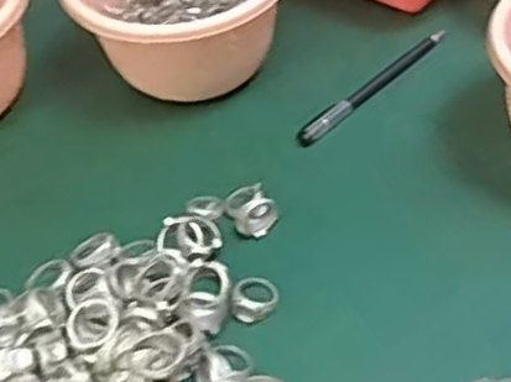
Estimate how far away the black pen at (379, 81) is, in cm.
54.8
